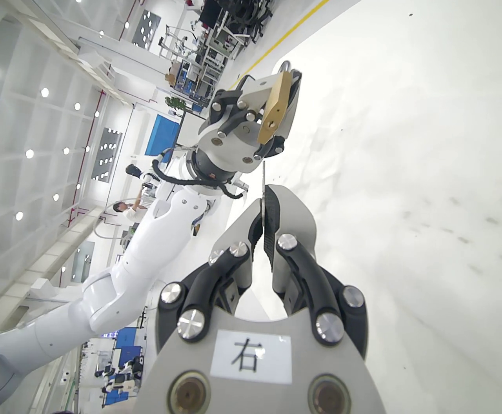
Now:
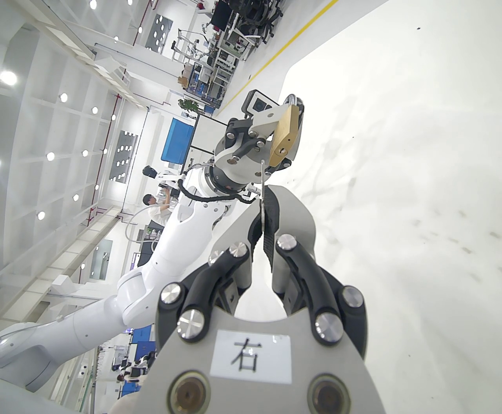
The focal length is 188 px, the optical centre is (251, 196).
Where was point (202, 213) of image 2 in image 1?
[181, 209]
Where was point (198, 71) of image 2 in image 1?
[186, 69]
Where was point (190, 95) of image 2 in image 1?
[178, 93]
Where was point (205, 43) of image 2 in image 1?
[193, 41]
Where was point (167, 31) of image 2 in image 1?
[155, 27]
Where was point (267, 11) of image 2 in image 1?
[257, 10]
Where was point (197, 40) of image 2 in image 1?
[185, 38]
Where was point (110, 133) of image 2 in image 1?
[92, 130]
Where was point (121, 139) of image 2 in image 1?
[105, 136]
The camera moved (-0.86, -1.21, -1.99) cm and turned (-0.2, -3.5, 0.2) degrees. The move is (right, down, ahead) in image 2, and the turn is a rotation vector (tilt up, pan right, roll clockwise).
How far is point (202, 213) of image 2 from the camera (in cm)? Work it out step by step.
Same point in image 1: (181, 209)
Lens distortion: small
With the camera's turn undone = (181, 209) rotated by (0.2, 3.5, -0.2) degrees = (194, 208)
Shift in x = 194 - 202 = -8 px, too small to triangulate
Estimated depth: about 35.9 cm
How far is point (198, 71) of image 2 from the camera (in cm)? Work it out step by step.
Same point in image 1: (186, 69)
Lens distortion: small
With the camera's turn undone = (186, 69) rotated by (0.2, 3.5, -0.2) degrees = (198, 71)
Shift in x = 198 - 198 = 0 px, too small to triangulate
Estimated depth: about 605.9 cm
